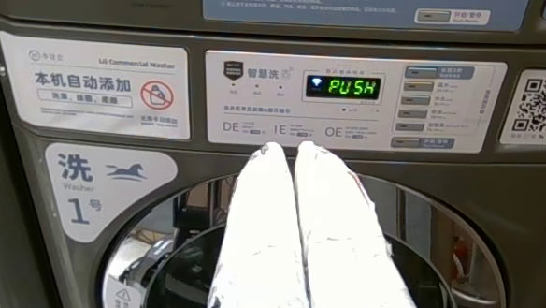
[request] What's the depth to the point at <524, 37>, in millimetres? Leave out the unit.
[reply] 561
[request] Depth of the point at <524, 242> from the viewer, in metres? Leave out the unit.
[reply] 0.73
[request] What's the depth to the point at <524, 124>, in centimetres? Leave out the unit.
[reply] 62
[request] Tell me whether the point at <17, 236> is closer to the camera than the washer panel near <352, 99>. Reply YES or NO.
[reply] NO
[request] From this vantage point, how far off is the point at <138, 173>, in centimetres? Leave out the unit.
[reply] 66
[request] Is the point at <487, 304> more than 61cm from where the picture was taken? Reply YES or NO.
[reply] YES
